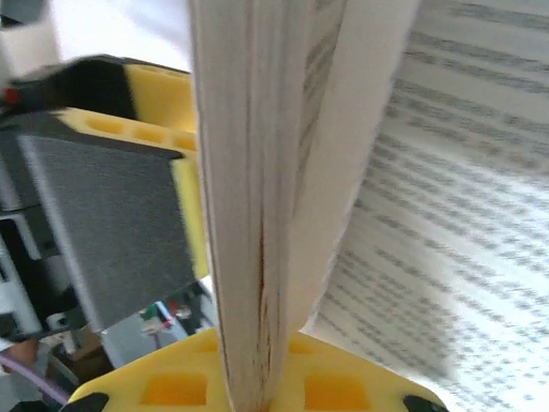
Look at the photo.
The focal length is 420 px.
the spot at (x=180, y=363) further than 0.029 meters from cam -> yes
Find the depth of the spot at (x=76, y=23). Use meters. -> 0.411 meters or so.
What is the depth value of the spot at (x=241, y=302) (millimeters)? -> I'd say 65 millimeters.
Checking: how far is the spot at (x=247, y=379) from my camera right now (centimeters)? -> Approximately 6.8 centimeters.
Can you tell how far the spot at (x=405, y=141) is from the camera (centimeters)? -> The camera is 15.2 centimeters from the spot at (x=405, y=141).
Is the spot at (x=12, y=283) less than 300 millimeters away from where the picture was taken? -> yes
